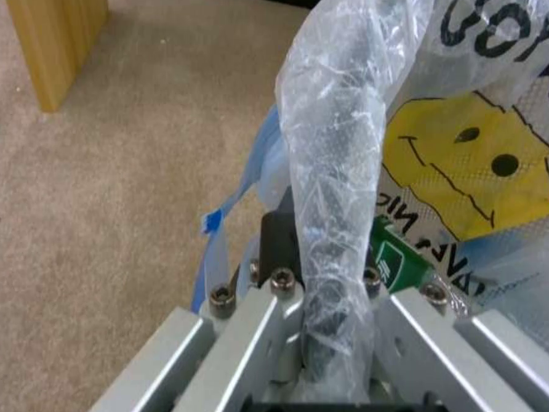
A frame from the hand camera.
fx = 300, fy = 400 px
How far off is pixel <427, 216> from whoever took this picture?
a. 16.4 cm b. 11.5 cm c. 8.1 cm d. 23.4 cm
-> d.
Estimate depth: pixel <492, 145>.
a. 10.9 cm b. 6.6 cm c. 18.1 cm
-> c.
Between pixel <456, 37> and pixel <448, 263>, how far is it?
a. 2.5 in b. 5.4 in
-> b.
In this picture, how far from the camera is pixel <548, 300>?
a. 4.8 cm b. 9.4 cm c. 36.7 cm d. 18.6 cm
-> d.
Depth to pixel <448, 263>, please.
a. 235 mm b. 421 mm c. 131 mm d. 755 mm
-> a.
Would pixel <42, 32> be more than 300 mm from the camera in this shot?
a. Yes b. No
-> a.
